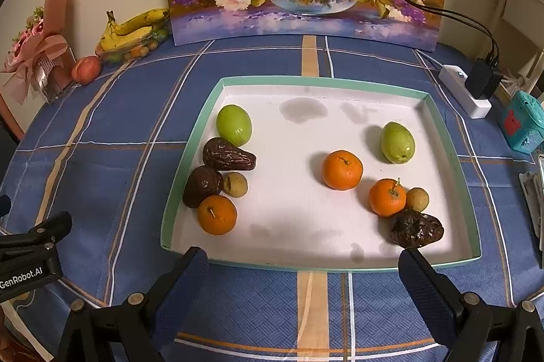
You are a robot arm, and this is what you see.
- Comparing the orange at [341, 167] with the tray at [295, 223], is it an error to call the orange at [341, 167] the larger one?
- yes
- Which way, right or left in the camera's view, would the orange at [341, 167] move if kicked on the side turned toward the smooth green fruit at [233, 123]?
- right
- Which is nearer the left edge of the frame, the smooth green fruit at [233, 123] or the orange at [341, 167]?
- the smooth green fruit
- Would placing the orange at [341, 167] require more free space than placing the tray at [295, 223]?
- no
